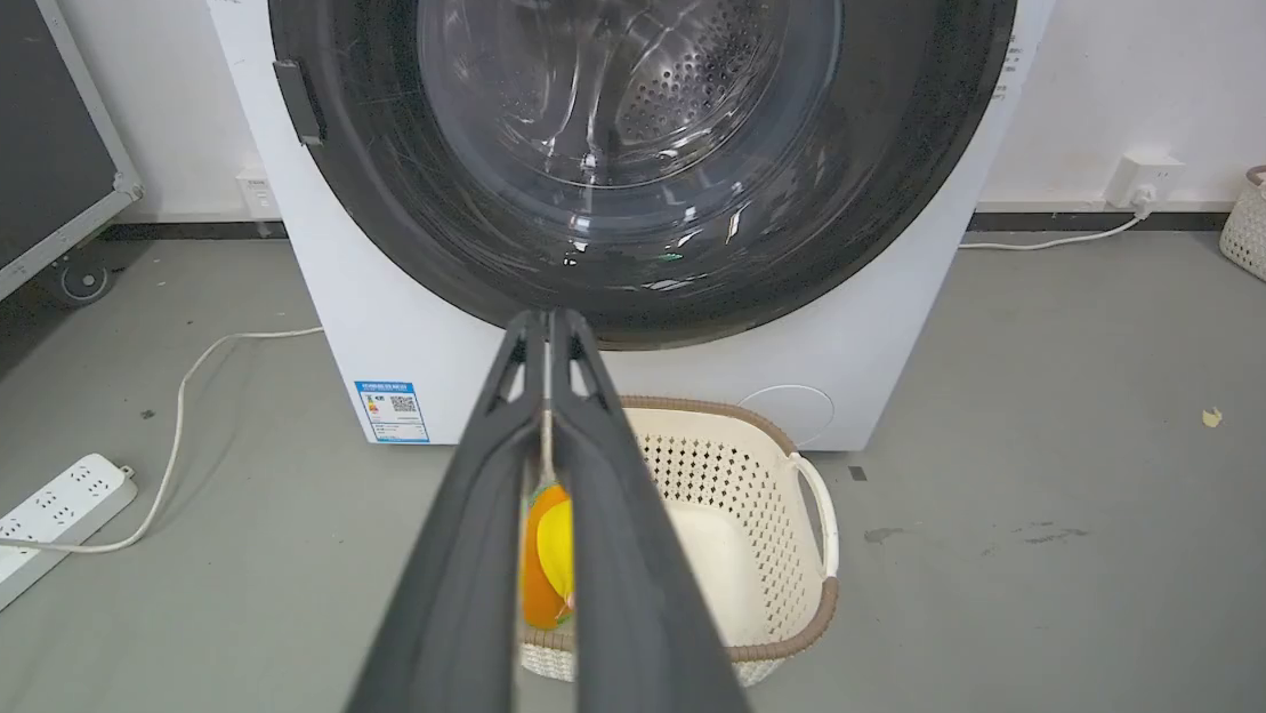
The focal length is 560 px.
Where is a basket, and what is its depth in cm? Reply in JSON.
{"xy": [727, 466], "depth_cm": 58.8}
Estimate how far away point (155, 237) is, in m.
1.23
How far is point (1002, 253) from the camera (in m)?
1.00
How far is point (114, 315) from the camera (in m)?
1.02
